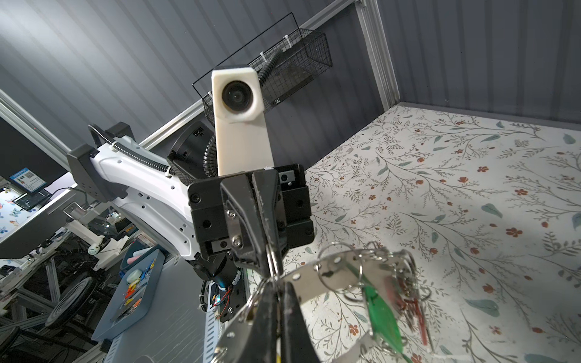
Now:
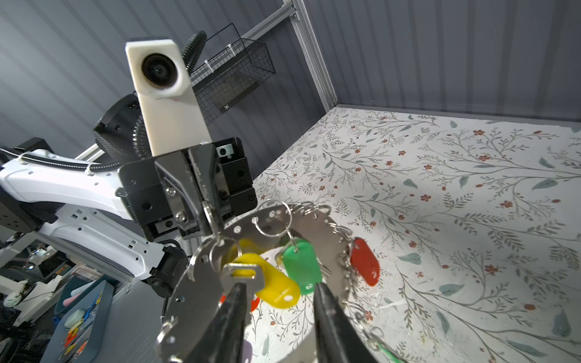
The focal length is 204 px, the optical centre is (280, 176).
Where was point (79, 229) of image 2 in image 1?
[142, 207]
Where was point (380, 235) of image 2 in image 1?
[443, 267]
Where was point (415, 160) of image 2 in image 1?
[502, 180]
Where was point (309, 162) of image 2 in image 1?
[360, 165]
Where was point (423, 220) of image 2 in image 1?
[507, 261]
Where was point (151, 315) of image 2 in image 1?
[191, 291]
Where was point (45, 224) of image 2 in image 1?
[117, 198]
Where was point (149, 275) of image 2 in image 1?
[193, 258]
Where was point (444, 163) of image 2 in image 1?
[548, 190]
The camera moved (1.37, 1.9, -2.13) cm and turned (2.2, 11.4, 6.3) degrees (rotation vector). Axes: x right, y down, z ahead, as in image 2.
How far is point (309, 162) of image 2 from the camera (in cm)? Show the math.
Match in image 1: (360, 165)
Lens distortion: small
Corrected for the turn = (360, 165) rotated by (-2.2, -11.4, -6.3) degrees = (315, 167)
Parallax in x = 315 - 309 = 6 px, too small to triangulate
Estimated depth ~ 68.0 cm
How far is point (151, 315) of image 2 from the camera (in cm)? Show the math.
Match in image 1: (191, 291)
Lens distortion: small, but non-square pixels can throw off triangulation
Estimated depth ~ 56.4 cm
